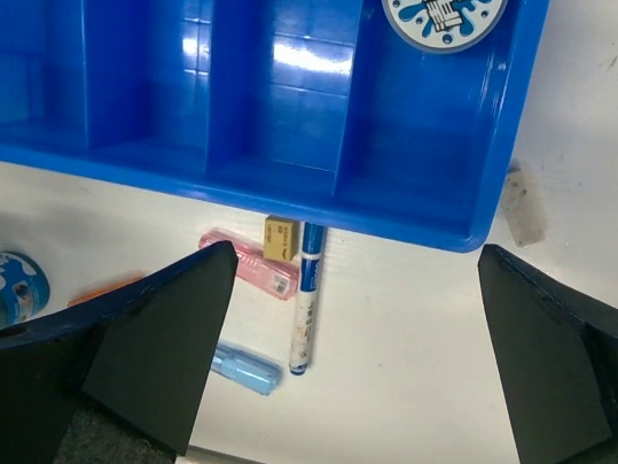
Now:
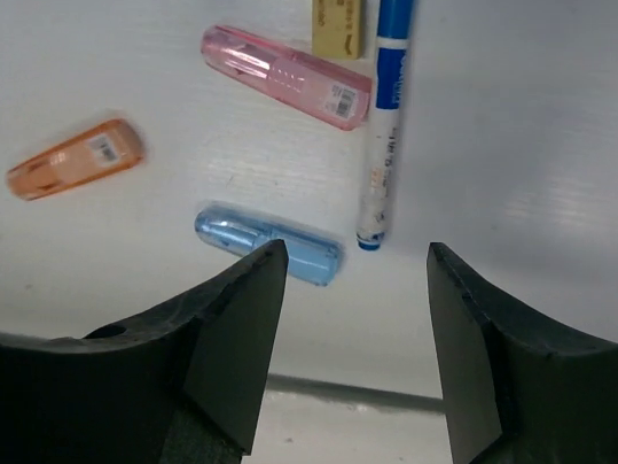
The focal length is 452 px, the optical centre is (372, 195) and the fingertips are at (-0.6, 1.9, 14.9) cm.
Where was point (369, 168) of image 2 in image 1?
[296, 325]
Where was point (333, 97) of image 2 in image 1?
[274, 281]
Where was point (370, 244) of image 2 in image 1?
[297, 371]
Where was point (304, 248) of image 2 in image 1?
[254, 368]
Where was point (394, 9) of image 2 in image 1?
[311, 238]
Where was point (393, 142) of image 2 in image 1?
[311, 311]
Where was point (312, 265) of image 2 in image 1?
[259, 379]
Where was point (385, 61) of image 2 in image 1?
[306, 265]
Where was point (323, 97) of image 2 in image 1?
[269, 280]
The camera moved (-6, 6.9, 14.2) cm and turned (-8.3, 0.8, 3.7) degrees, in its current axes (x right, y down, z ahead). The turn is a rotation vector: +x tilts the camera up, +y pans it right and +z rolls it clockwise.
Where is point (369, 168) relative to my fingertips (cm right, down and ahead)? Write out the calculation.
In image 1: (296, 325)
Lens distortion: small
Without the rotation = (296, 325) rotated by (8.3, -0.8, -3.7) degrees = (298, 261)
Shift in y = 261 - 168 = 93 px
Pixels from centre = 261 - 195 = 66 px
Depth = (focal length · move down - pixels from centre · move ahead) / shift = (452 · 6.9 - 66 · 14.2) / 93 = (3118.8 - 937.2) / 93 = 2181.6 / 93 = 23.5 cm
Right of the camera = (x - centre x) · depth / focal length = (369 - 372) · 23.5 / 452 = -0.2 cm
Down from the camera = (y - centre y) · depth / focal length = (168 - 195) · 23.5 / 452 = -1.4 cm
From the fingertips = (right, down, depth) - fingertips = (-0.2, -1.4, 23.5) - (-0.6, 1.9, 14.9) = (0.4, -3.3, 8.6) cm
Would the fingertips close on that exact spot? no
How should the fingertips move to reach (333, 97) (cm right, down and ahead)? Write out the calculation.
In image 1: (274, 281)
Lens distortion: small
Without the rotation = (274, 281) rotated by (8.3, -0.8, -3.7) degrees = (273, 221)
Shift in y = 221 - 97 = 124 px
Pixels from centre = 221 - 195 = 26 px
Depth = (focal length · move down - pixels from centre · move ahead) / shift = (452 · 6.9 - 26 · 14.2) / 124 = (3118.8 - 369.2) / 124 = 2749.6 / 124 = 22.2 cm
Right of the camera = (x - centre x) · depth / focal length = (333 - 372) · 22.2 / 452 = -1.9 cm
Down from the camera = (y - centre y) · depth / focal length = (97 - 195) · 22.2 / 452 = -4.8 cm
From the fingertips = (right, down, depth) - fingertips = (-1.9, -4.8, 22.2) - (-0.6, 1.9, 14.9) = (-1.3, -6.7, 7.3) cm
Would the fingertips close on that exact spot? no
